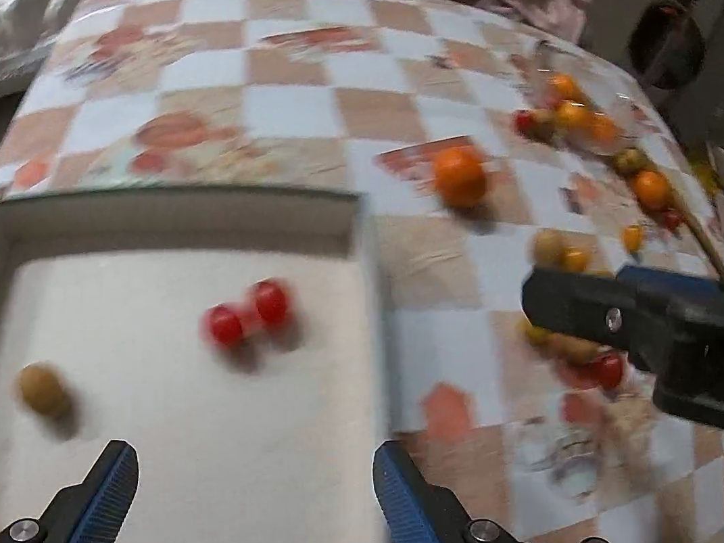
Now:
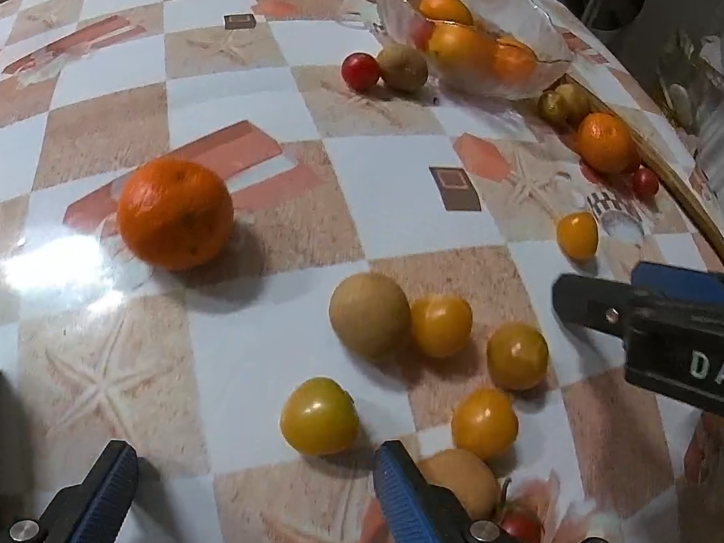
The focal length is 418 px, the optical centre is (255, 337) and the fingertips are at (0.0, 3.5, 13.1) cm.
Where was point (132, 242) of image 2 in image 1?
[441, 187]
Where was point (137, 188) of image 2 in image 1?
[451, 158]
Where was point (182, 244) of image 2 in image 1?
[470, 194]
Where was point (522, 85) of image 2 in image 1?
[607, 147]
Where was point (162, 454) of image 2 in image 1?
[460, 296]
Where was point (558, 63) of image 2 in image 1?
[629, 138]
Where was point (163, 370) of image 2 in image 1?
[454, 255]
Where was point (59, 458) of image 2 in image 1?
[408, 292]
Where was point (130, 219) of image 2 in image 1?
[445, 174]
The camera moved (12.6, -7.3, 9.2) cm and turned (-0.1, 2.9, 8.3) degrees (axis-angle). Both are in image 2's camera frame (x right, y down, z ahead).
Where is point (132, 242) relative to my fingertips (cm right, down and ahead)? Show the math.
Match in image 1: (441, 187)
Lens distortion: too large to triangulate
Depth ≈ 12.5 cm
Right of the camera ≈ -3.9 cm
Down from the camera ≈ -3.0 cm
Offset = (right, down, depth) - fingertips = (-3.9, -3.0, 12.5) - (0.0, 3.5, 13.1) = (-3.9, -6.5, -0.6) cm
Between the fingers? no
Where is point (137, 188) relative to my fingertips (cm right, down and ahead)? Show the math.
Match in image 1: (451, 158)
Lens distortion: too large to triangulate
Depth ≈ 12.1 cm
Right of the camera ≈ -3.7 cm
Down from the camera ≈ -4.7 cm
Offset = (right, down, depth) - fingertips = (-3.7, -4.7, 12.1) - (0.0, 3.5, 13.1) = (-3.7, -8.2, -1.0) cm
Between the fingers? no
